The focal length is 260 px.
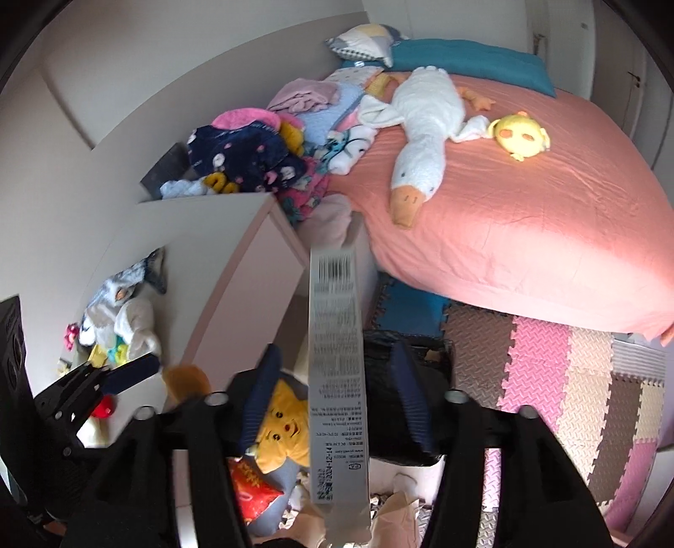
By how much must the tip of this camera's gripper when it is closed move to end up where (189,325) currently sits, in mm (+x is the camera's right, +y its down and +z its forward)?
(-173, 12, 136)

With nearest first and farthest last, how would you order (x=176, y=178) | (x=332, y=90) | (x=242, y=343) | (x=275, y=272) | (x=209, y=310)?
(x=209, y=310) → (x=242, y=343) → (x=275, y=272) → (x=176, y=178) → (x=332, y=90)

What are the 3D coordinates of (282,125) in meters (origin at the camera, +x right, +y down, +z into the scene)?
(-0.142, -0.415, 0.578)

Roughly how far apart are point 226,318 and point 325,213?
439 millimetres

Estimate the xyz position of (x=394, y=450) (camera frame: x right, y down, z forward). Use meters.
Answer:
(0.166, 0.475, 0.616)

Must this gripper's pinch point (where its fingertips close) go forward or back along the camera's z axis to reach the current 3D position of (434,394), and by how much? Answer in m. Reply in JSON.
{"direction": "back", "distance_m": 0.051}

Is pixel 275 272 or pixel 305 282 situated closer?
pixel 275 272

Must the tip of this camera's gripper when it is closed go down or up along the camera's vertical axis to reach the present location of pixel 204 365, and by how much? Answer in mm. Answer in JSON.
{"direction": "down", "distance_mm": 63}

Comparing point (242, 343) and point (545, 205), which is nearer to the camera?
point (242, 343)

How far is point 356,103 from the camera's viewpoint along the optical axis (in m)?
0.796

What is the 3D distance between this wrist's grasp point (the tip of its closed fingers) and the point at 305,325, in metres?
0.466

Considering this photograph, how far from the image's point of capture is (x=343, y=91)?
0.777m

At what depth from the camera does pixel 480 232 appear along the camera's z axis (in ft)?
1.972

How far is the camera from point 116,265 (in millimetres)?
402

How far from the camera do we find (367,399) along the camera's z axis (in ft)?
2.698

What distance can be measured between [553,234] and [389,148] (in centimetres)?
57.0

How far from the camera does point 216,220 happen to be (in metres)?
0.347

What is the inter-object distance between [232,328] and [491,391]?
0.860 metres

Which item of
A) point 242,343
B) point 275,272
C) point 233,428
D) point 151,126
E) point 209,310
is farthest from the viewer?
point 151,126

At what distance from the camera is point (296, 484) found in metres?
0.745

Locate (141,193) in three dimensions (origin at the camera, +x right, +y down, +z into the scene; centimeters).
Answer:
(-53.5, -24.8, 52.8)

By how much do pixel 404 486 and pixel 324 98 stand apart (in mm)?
1305

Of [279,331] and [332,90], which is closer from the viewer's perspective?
[279,331]

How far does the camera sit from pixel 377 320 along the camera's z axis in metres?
0.998

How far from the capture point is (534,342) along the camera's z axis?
0.760 m

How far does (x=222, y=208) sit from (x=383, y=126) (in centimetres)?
67.5

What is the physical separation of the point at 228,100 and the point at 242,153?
0.421m
